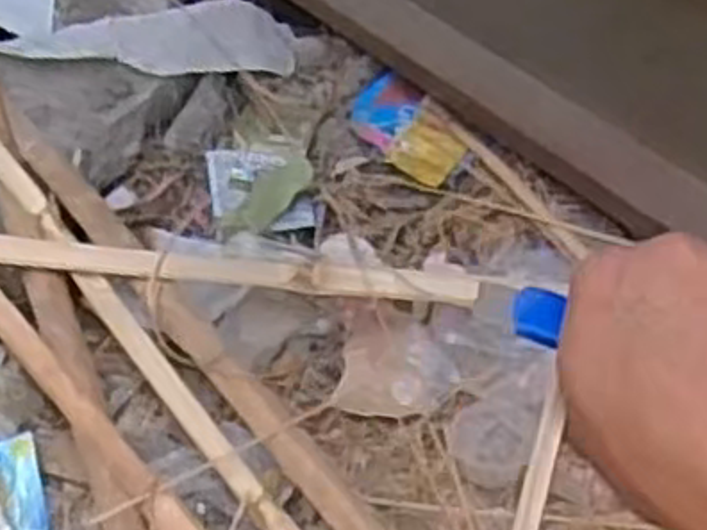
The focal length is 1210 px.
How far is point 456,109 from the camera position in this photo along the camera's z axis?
109.4 cm

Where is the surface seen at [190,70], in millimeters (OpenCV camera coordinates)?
(-157, -188, 1168)

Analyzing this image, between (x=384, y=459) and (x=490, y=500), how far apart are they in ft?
0.28

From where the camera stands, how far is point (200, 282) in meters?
1.00

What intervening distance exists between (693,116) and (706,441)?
57.3 centimetres

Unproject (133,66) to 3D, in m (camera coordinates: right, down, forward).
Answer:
(-0.211, -0.190, 1.161)

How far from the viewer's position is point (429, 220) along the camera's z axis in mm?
1069

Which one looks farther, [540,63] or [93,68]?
[93,68]

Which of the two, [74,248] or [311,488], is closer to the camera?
[311,488]

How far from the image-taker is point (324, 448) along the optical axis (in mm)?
931

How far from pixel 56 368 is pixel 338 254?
263mm

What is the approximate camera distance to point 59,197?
1.02 m

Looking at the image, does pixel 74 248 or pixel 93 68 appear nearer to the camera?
pixel 74 248

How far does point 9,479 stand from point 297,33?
53.8cm

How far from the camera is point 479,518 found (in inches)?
33.72

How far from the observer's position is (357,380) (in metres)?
0.95

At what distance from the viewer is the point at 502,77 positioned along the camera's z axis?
1032 millimetres

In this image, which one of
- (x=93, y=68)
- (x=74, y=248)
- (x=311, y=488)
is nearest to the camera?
(x=311, y=488)

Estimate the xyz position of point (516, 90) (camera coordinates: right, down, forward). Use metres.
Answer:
(0.140, -0.150, 1.025)

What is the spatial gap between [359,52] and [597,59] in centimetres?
31.4

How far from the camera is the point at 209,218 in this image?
108.6 centimetres

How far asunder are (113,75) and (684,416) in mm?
887

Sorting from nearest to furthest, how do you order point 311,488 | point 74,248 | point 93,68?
1. point 311,488
2. point 74,248
3. point 93,68
